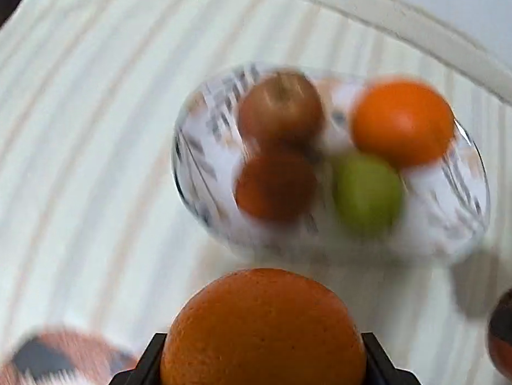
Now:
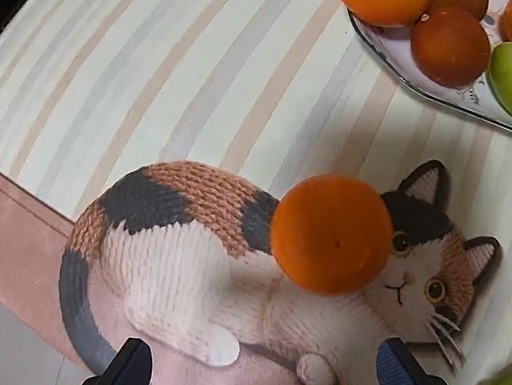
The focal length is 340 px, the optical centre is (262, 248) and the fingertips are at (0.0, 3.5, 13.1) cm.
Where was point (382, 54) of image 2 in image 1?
[204, 211]
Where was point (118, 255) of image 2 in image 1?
out of view
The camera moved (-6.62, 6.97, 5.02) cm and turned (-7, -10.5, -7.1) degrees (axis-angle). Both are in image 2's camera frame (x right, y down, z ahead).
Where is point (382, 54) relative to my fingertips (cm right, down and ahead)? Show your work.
Same point in image 1: (204, 211)
Lens distortion: too large to triangulate
Estimated depth ≈ 17.8 cm
Right of the camera ≈ 7.5 cm
Down from the camera ≈ -12.1 cm
Offset = (right, down, depth) − fingertips = (7.5, -12.1, 17.8) − (0.0, 3.5, 13.1) = (7.5, -15.6, 4.7) cm
Is that point where the fingertips would close? no
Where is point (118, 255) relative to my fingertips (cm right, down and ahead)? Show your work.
Same point in image 1: out of view, so can't triangulate
Estimated depth ≈ 20.3 cm
Right of the camera ≈ -9.1 cm
Down from the camera ≈ 0.5 cm
Offset = (right, down, depth) − fingertips = (-9.1, 0.5, 20.3) − (0.0, 3.5, 13.1) = (-9.1, -3.0, 7.2) cm
Is that point where the fingertips would close? no
